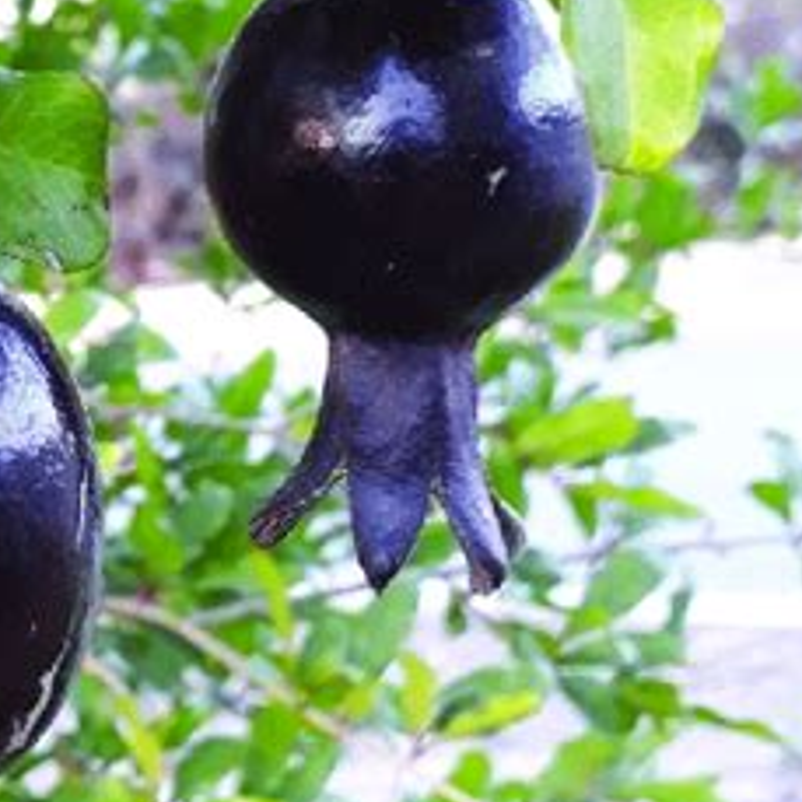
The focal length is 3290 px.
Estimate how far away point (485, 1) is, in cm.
38.6
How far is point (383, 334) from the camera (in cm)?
40.2
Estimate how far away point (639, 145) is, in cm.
34.1
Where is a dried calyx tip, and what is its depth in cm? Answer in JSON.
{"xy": [401, 460], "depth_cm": 40.1}
